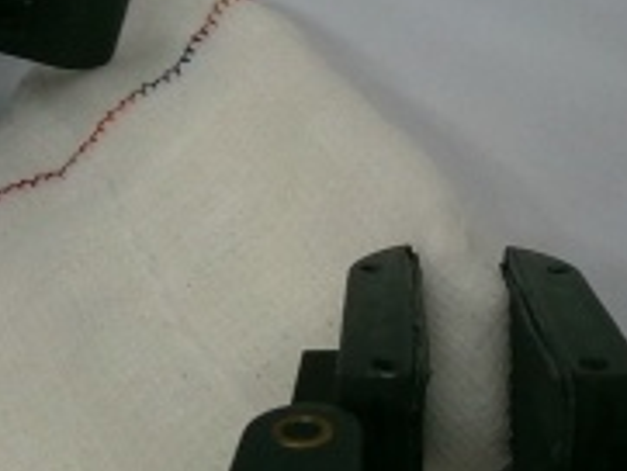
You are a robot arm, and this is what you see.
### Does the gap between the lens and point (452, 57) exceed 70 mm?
yep

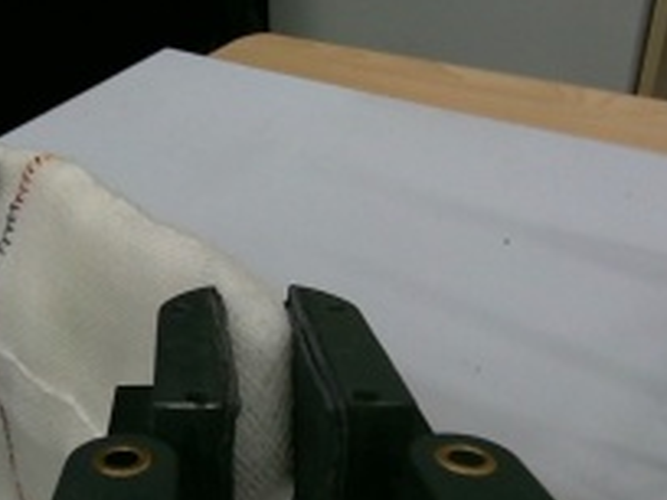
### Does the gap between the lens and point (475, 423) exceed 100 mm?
yep

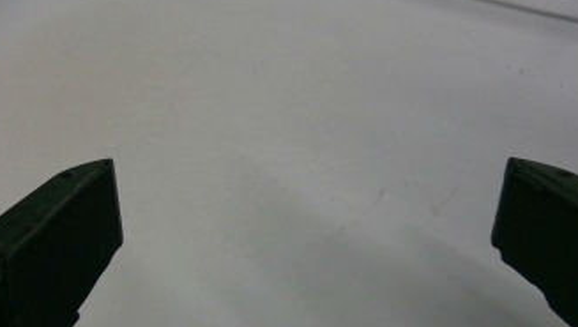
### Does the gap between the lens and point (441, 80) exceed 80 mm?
yep

